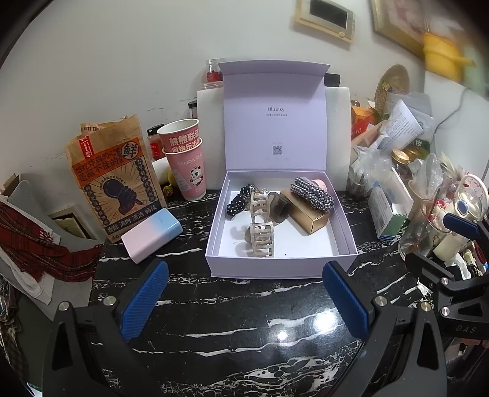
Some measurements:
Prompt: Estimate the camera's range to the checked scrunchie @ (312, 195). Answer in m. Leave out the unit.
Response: 0.325

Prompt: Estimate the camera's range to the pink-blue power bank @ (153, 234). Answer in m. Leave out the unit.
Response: 0.324

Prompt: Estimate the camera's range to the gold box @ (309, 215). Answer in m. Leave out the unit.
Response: 0.322

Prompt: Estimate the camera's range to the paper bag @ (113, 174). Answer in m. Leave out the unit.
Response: 0.283

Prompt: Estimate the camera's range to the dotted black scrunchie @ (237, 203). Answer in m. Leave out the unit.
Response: 0.379

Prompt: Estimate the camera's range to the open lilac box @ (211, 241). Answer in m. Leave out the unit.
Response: 0.282

